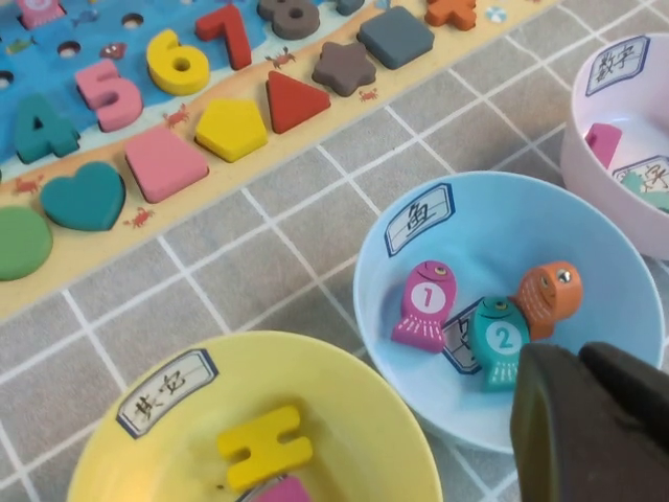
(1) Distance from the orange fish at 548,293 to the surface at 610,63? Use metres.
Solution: 0.14 metres
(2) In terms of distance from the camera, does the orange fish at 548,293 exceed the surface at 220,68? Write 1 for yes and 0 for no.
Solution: 0
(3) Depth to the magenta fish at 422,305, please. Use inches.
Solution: 11 inches
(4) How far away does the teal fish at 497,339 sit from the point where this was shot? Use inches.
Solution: 11 inches
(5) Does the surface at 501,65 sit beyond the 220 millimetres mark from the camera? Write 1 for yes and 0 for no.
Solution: 1
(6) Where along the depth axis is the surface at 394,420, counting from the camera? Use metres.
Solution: 0.23 metres
